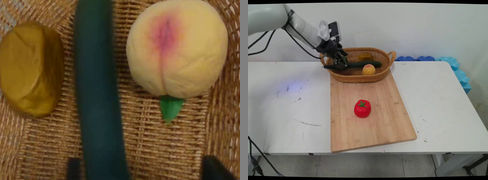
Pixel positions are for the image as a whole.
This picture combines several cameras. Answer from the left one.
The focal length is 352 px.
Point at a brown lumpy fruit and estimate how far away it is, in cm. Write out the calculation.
Location: (32, 68)
Edges: (31, 21), (31, 116)
Apparent size = 116 − 21 = 95 px
Actual size ≈ 8.7 cm
Distance = focal length × actual size / apparent size = 352 × 8.7 / 95 = 32.2 cm
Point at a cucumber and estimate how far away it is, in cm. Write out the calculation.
Location: (100, 120)
Edges: (78, 112), (119, 107)
Apparent size = √((119 − 78)² + (112 − 107)²) = 41 px
Actual size ≈ 3.2 cm
Distance = focal length × actual size / apparent size = 352 × 3.2 / 41 = 27.5 cm
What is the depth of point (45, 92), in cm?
31.8
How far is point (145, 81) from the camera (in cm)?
28.4
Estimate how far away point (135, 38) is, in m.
0.269
